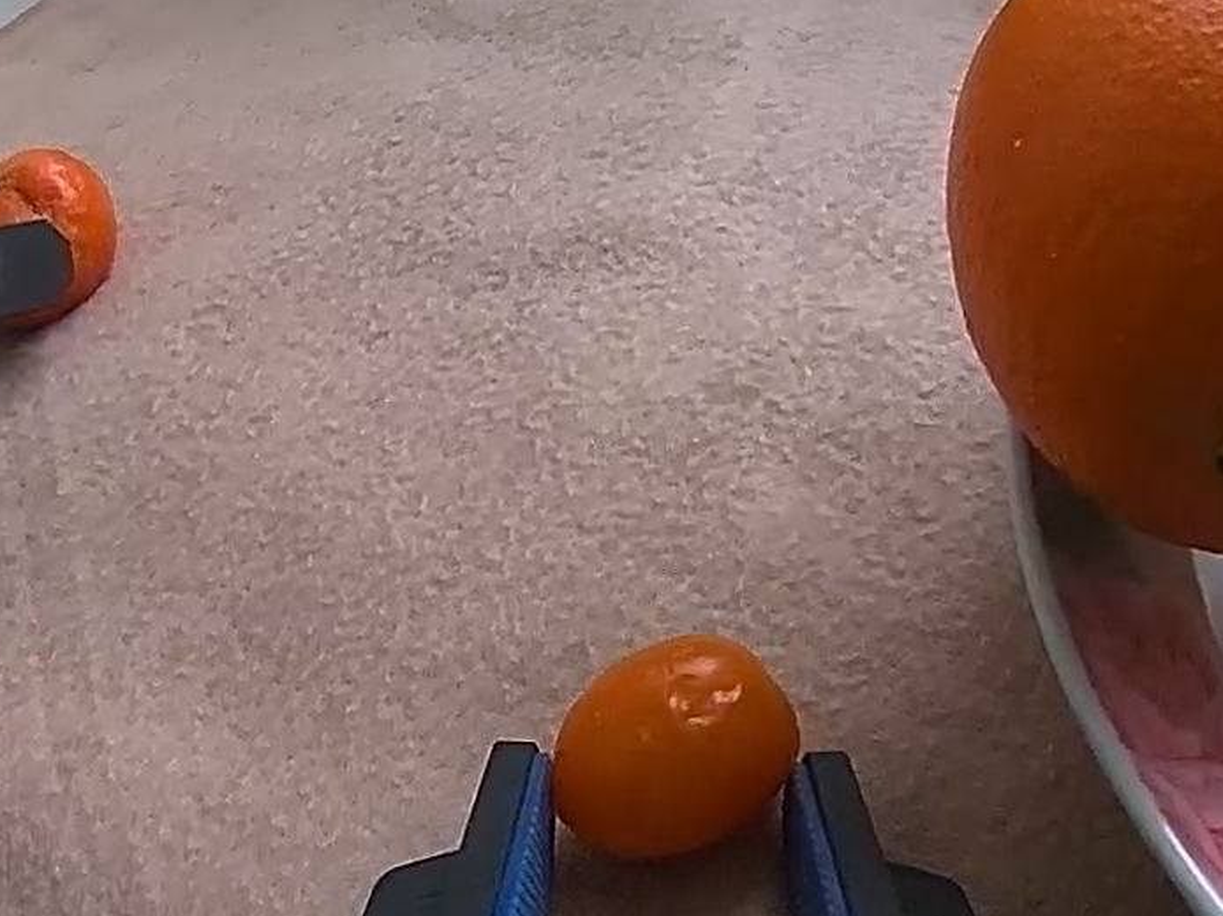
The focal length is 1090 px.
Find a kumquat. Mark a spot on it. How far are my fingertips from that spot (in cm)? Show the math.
Where the fingertips would meet: pixel (663, 805), depth ~ 12.9 cm
Kumquat: pixel (672, 738), depth ~ 11.6 cm
Forward = object depth - fingertip depth = 11.6 - 12.9 = -1.3 cm
Right of the fingertips ~ 0.1 cm
Down from the fingertips ~ -1.1 cm
Straight-line distance = sqrt(forward**2 + right**2 + down**2) = sqrt((-1.3)**2 + 0.1**2 + (-1.1)**2) = 1.7 cm
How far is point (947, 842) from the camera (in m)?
0.121
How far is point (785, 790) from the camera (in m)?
0.126
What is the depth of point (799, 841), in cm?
11.0
